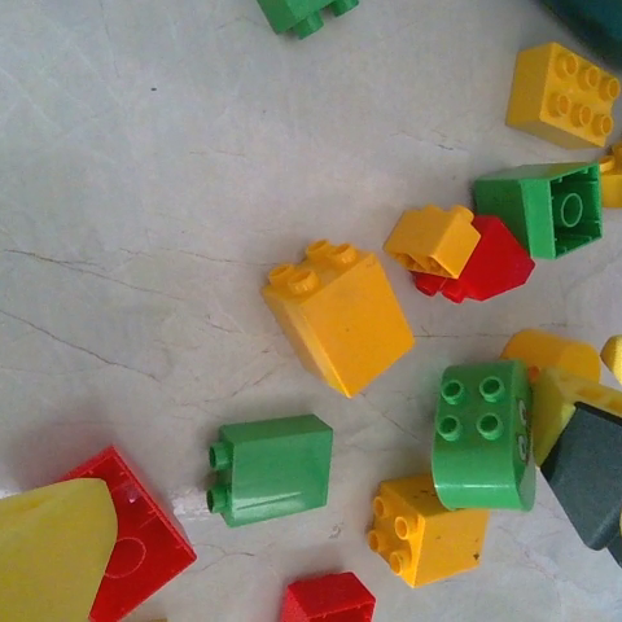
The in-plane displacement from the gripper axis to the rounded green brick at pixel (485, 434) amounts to 4.5 cm right and 5.1 cm down.
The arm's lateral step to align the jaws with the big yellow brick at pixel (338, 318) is 0.8 cm left.
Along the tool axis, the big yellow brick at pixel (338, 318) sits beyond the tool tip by 7.6 cm.
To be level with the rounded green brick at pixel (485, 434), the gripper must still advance 8.1 cm.
